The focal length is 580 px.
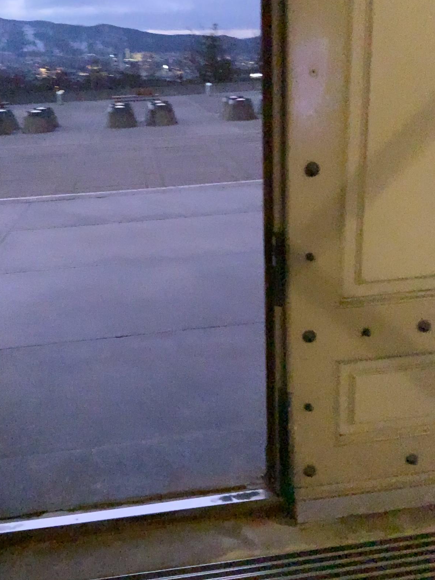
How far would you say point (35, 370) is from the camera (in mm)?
3073

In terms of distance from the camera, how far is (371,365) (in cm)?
192

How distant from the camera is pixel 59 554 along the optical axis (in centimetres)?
194

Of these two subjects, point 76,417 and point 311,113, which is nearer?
point 311,113

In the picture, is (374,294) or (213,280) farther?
(213,280)

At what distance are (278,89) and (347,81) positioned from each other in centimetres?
19

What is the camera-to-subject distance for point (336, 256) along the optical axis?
175 cm

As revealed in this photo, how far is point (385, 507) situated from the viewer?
6.85 ft

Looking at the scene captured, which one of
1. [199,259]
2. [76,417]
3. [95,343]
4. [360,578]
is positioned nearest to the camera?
[360,578]

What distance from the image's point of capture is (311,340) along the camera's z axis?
1838mm

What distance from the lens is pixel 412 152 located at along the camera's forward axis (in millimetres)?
1669

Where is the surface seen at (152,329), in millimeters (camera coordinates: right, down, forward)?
(-389, 240, 3502)

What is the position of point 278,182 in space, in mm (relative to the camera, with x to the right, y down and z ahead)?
(176, -309, 1656)

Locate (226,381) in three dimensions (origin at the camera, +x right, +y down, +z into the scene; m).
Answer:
(0.05, 0.45, 2.89)

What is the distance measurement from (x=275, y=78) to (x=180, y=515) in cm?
149

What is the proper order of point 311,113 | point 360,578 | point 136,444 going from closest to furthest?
1. point 311,113
2. point 360,578
3. point 136,444

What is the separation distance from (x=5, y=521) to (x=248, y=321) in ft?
6.12

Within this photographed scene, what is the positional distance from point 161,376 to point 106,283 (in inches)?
58.4

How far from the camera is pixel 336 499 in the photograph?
206 cm

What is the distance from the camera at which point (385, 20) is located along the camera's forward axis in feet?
5.01

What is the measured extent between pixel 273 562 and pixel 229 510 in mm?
248

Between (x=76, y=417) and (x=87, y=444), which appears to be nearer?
(x=87, y=444)

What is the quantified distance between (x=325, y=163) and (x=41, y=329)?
8.03ft
